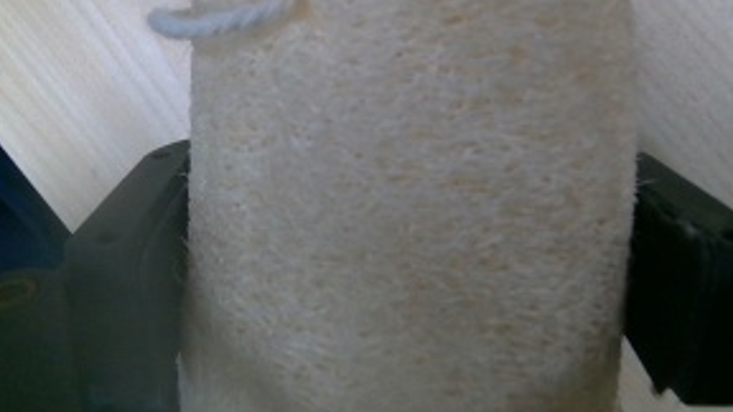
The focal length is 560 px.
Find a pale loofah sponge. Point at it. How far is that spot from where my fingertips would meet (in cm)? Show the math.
Where the fingertips would meet: at (383, 171), depth ~ 11.2 cm
Pale loofah sponge: at (413, 128), depth ~ 6.2 cm
Forward = object depth - fingertip depth = 6.2 - 11.2 = -5.0 cm
Right of the fingertips ~ -0.1 cm
Down from the fingertips ~ -0.8 cm
Total distance = sqrt(forward**2 + right**2 + down**2) = sqrt((-5.0)**2 + (-0.1)**2 + (-0.8)**2) = 5.1 cm
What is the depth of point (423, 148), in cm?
6.2
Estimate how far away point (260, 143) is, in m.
0.065
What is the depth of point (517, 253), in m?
0.064
